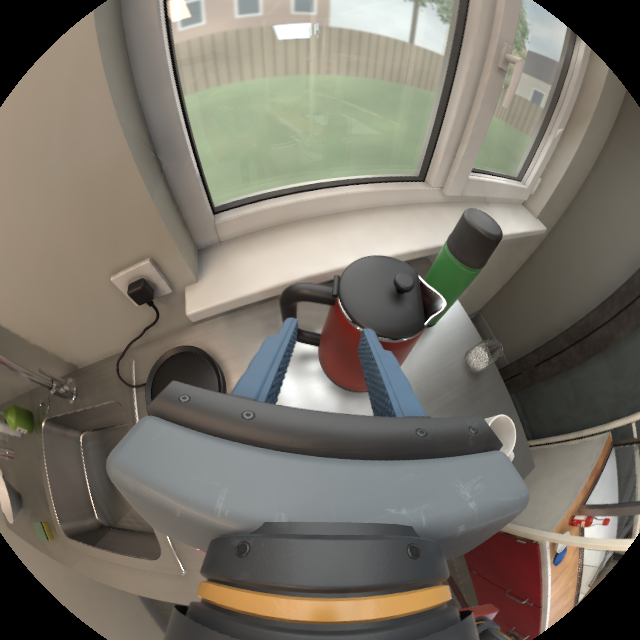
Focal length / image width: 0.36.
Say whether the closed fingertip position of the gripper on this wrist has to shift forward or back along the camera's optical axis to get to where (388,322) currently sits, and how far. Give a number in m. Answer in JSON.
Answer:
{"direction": "forward", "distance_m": 0.027}

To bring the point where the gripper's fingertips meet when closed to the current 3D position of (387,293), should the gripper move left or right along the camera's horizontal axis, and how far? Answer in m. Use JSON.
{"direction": "right", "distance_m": 0.067}

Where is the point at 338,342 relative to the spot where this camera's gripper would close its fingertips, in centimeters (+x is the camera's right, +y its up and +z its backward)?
(1.6, -1.5, -8.8)

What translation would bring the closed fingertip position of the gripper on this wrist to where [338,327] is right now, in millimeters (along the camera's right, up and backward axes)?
(14, 5, -70)

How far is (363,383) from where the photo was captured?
34.8 centimetres

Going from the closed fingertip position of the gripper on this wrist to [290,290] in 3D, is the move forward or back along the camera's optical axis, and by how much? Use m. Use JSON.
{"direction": "forward", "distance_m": 0.069}

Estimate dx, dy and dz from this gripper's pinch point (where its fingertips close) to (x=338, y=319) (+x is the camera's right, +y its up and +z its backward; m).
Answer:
(0.014, 0.015, -0.063)

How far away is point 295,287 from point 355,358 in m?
0.116

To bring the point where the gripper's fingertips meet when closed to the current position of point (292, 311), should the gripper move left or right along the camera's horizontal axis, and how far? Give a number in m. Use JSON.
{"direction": "left", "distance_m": 0.045}

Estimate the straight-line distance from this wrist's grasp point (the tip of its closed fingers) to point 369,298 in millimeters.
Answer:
71

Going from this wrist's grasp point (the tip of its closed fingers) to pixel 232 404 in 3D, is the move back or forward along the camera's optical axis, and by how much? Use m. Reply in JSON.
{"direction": "back", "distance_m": 0.137}

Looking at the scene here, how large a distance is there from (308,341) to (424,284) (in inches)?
8.31

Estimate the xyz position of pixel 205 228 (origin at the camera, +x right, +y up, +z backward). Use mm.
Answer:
(-209, 167, -365)

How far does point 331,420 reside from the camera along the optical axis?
0.235 ft

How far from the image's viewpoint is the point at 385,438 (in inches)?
2.56

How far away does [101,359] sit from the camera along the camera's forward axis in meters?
0.401

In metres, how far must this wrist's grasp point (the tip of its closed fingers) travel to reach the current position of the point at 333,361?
0.142

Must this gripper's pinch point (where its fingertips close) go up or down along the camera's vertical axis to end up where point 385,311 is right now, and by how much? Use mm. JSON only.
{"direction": "up", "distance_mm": 23}

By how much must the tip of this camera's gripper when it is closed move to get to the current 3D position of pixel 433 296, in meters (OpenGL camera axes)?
(0.139, 0.045, -0.066)

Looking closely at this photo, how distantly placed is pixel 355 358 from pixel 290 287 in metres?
0.121
